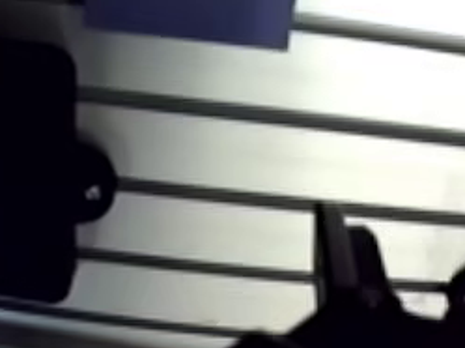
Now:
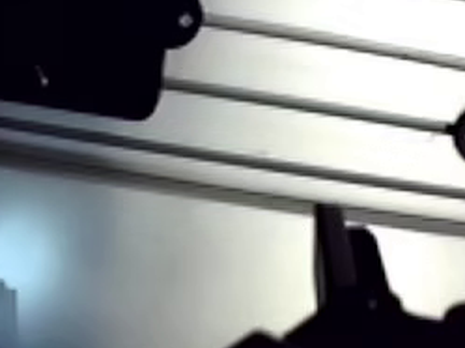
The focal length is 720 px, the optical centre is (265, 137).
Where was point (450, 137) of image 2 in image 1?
[444, 296]
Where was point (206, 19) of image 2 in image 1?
[123, 184]
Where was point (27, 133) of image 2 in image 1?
out of view
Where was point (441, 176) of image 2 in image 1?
hidden
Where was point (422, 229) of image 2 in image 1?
out of view
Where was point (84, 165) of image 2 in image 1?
[2, 331]
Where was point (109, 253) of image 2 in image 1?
out of view
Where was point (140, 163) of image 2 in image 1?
[66, 330]
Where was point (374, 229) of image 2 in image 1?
out of view
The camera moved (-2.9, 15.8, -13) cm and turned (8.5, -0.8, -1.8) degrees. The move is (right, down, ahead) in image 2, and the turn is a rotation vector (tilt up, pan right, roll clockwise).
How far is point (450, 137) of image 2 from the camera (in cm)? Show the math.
In image 1: (444, 296)
Lens distortion: too large to triangulate
Depth ≈ 52.2 cm
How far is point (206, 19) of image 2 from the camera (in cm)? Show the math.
In image 1: (123, 184)
Lens distortion: small
Without the rotation = (123, 184) rotated by (-8.5, 0.8, 1.8) degrees = (127, 288)
Shift in y = 288 - 19 = 269 px
Pixels from centre = 288 - 137 = 151 px
Depth = (focal length × move down - pixels from centre × move ahead) / shift = (720 × 15.8 - 151 × (-13)) / 269 = (11376 - (-1963)) / 269 = 13339 / 269 = 49.6 cm
